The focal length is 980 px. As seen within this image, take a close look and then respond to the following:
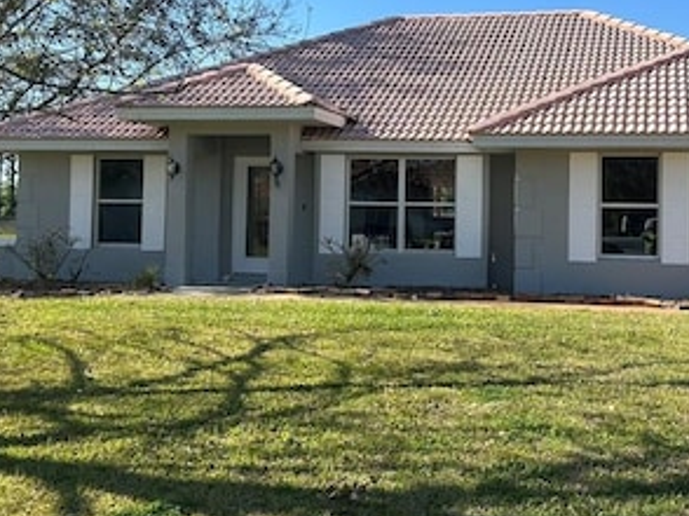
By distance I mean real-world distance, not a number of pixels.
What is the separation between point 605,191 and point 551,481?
436 inches

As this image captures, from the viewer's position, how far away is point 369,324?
11.4 metres

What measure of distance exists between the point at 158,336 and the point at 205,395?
309 centimetres

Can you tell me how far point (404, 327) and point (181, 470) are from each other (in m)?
5.69

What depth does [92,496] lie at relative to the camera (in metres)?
5.30

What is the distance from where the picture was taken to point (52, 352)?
9.72 m

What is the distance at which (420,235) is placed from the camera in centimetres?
1736

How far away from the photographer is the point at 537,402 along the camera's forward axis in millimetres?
7147

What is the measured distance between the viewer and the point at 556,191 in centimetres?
1582

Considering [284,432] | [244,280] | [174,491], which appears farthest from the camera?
[244,280]

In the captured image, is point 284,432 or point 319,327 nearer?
point 284,432

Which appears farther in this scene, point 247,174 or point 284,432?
point 247,174

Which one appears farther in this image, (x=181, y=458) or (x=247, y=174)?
(x=247, y=174)

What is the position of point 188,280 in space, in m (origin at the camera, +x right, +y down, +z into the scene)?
(-2.73, 0.37, 17.77)

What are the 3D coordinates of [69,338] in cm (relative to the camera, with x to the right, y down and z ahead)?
(-284, 82, 1059)

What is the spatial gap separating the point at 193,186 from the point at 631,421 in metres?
12.7

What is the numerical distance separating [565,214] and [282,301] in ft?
16.3

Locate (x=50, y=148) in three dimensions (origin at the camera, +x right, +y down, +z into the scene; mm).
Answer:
(-5472, -2071, 18802)

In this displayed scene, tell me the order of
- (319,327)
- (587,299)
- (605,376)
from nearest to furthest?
(605,376), (319,327), (587,299)

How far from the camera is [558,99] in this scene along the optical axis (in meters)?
16.2

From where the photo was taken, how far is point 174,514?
16.3 feet

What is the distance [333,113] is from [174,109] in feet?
8.83

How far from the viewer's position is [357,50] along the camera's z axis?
2123cm
